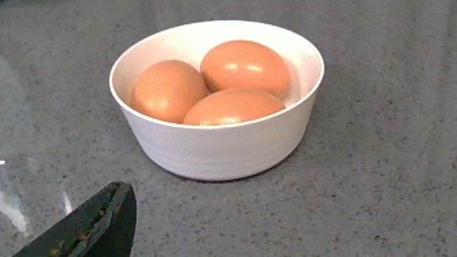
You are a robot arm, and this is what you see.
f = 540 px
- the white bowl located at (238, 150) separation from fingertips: 17.5 centimeters
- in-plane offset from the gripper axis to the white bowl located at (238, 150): left by 4.0 centimeters / down by 9.7 centimeters
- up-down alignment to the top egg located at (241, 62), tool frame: down by 8.6 centimeters
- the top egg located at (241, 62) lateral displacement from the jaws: left by 4.5 centimeters
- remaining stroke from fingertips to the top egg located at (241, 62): 21.3 centimeters
